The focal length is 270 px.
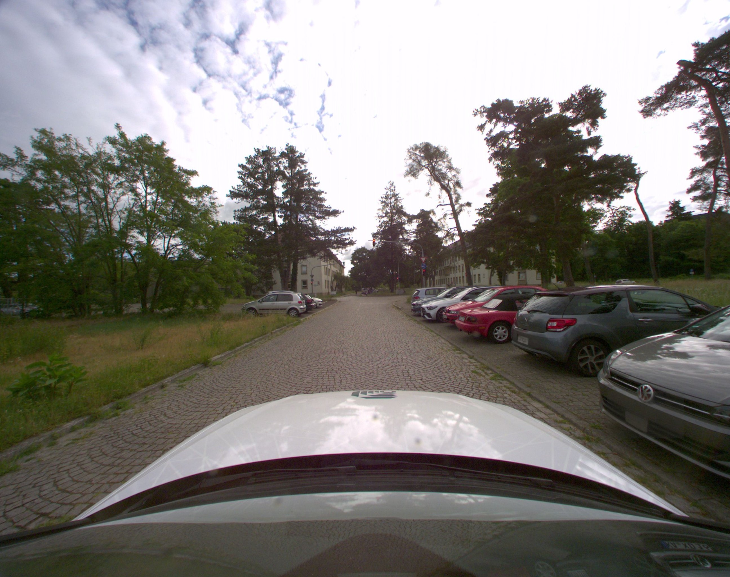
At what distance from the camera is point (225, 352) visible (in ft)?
23.7

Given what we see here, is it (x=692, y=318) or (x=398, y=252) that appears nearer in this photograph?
(x=692, y=318)

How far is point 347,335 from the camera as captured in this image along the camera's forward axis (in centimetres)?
885

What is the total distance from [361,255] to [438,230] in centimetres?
4044

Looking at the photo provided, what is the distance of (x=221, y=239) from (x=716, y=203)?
64.5 metres

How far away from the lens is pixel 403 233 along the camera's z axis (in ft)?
183

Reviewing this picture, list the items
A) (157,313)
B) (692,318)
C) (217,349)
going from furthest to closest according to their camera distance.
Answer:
(157,313), (217,349), (692,318)

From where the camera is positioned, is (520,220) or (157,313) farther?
(520,220)

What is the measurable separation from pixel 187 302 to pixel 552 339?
655 inches

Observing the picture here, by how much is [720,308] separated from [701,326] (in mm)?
291

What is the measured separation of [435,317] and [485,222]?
414 inches

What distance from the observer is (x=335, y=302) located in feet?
111

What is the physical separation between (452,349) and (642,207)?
43.0 meters

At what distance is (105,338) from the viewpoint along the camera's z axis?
364 inches

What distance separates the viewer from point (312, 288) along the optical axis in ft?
184

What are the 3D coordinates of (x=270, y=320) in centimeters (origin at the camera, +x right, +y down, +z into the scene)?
(-473, 159, 1297)

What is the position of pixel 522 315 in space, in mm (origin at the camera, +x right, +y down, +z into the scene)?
(3019, 560, 5404)

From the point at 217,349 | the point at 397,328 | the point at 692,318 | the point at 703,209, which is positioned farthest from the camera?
the point at 703,209

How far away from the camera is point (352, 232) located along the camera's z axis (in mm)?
38563

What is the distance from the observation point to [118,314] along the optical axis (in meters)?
13.9

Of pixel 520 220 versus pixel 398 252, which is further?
pixel 398 252

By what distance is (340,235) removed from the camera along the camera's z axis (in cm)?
3949

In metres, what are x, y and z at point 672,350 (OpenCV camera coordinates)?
(2.84, 0.59, 2.56)
